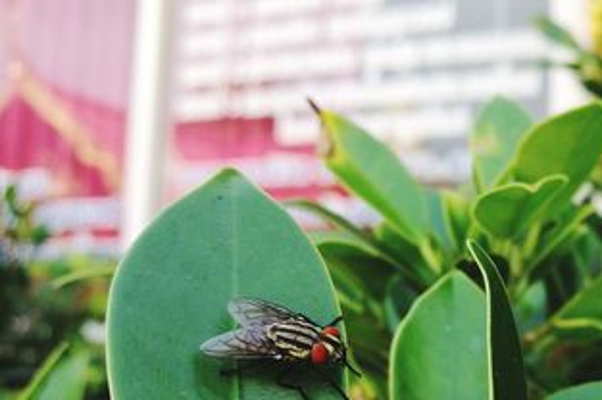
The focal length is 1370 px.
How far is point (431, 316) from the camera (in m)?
0.125
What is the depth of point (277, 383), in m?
0.115
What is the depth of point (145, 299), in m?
0.109
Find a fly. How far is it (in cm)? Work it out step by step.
Pixel: (281, 343)
Edge pixels: (204, 341), (358, 372)
Size in pixels = √((358 − 204)² + (372 − 341)²) = 157 px
Actual size ≈ 1.3 cm
Depth = focal length × actual size ÷ size in pixels = 1370 × 1.3 ÷ 157 = 11.3 cm
